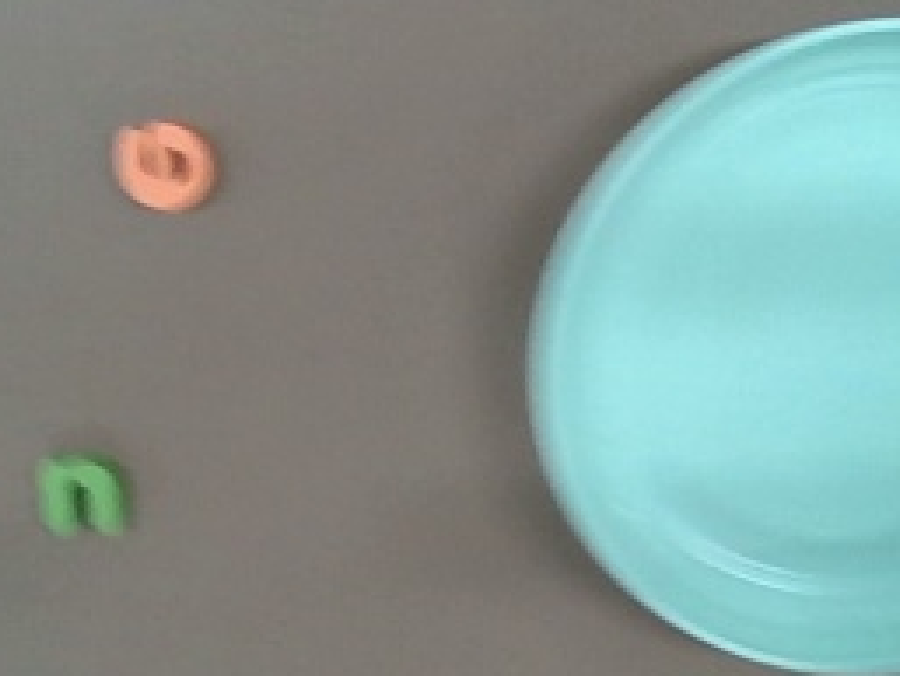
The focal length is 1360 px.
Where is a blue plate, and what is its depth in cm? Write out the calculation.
Location: (887, 316)
Endpoints: (884, 22), (884, 674)
Size in the image = 674 - 22 = 652 px
True size ≈ 19.8 cm
Depth = focal length * true size / size in the image = 1360 * 19.8 / 652 = 41.3 cm
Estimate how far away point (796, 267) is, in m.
0.400
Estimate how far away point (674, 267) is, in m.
0.399
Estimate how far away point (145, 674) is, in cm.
44.8
